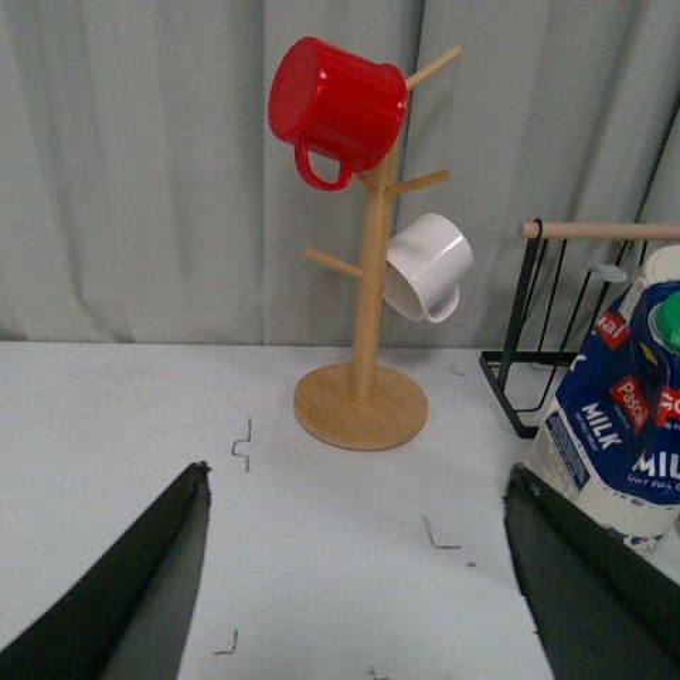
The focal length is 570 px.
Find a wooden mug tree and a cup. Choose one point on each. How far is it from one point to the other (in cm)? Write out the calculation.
Wooden mug tree: pixel (359, 404), depth ≈ 52.1 cm
Cup: pixel (428, 255), depth ≈ 45.8 cm
Difference across the image ≈ 13.6 cm
Depth difference = 52.1 − 45.8 = 6.3 cm
Straight-line distance = √(difference across the image² + depth difference²) = √(13.6² + 6.3²) = 15.0 cm
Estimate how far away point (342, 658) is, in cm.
33.0
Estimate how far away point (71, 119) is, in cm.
47.8
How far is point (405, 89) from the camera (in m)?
0.367
